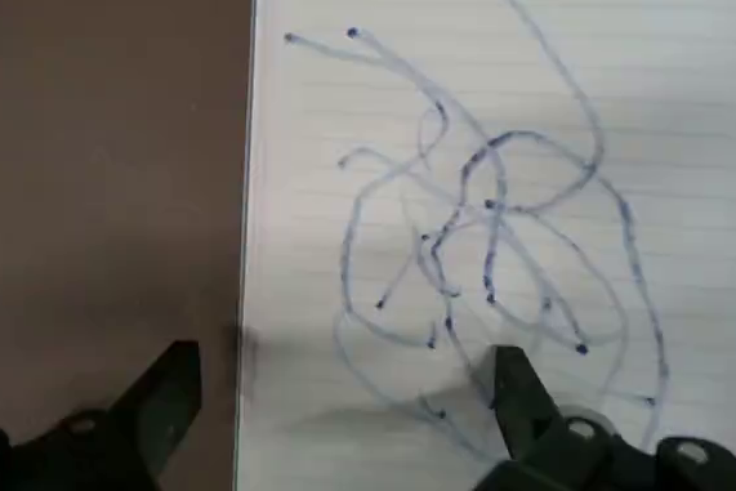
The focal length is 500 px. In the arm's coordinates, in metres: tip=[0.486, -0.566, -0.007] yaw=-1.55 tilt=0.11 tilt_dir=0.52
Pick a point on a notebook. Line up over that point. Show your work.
Notebook: at (512, 117)
Where the gripper would land: (349, 351)
Error right in the image ≈ 0.046 m
Error up in the image ≈ 0.071 m
Image right, in the arm's axes = (cos(yaw), sin(yaw)) = (cos(-1.55), sin(-1.55)) = (0.021, -1.000)
Image up, in the arm's axes = (-sin(yaw), cos(yaw)) = (1.000, 0.021)
Move = error right · image right + error up · image up = 0.046 · (0.021, -1.000) + 0.071 · (1.000, 0.021) = (0.072, -0.045) m
Target = tip + move = (0.486, -0.566) + (0.072, -0.045) = (0.558, -0.611) m
Distance to move = √(0.072² + (-0.045)²) = 0.085 m
Lined up before the move (within 0.02 m)? 0.085 ≥ 0.02, so no
